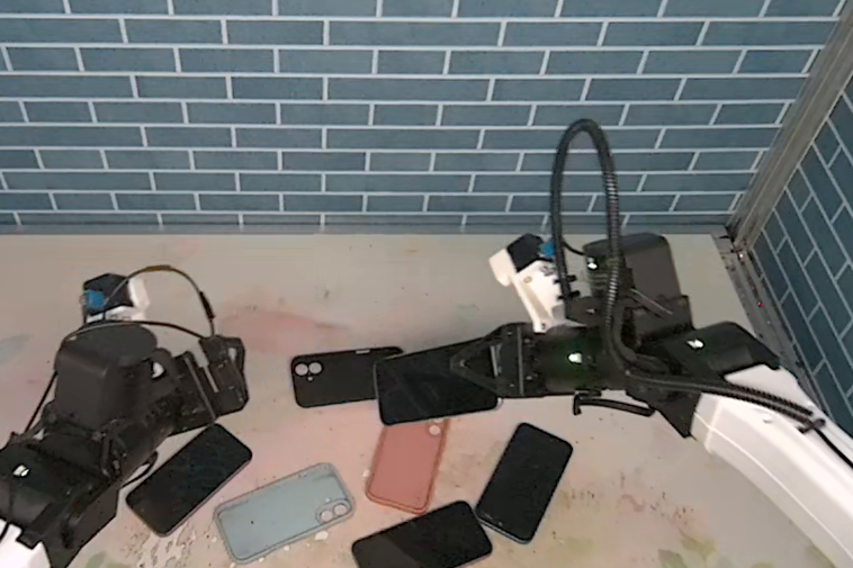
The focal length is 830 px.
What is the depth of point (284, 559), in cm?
91.5
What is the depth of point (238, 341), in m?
0.754
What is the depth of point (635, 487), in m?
0.977
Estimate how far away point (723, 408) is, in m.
0.554
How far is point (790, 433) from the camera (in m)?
0.529
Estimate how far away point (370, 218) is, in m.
1.256
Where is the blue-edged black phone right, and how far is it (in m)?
(517, 506), 0.940 m
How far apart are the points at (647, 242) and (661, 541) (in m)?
0.458
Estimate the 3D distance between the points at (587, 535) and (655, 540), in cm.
7.6
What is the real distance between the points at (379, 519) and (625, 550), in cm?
27.4
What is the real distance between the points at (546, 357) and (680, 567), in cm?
37.5
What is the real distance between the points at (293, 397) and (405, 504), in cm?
19.8
